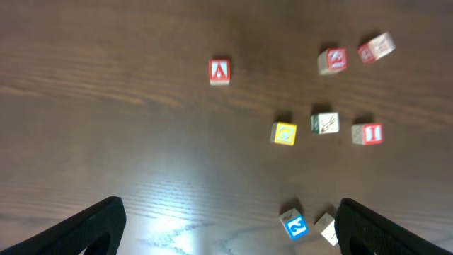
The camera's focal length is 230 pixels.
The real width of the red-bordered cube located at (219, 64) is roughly 3.0 cm.
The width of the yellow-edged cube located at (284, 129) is 3.4 cm.
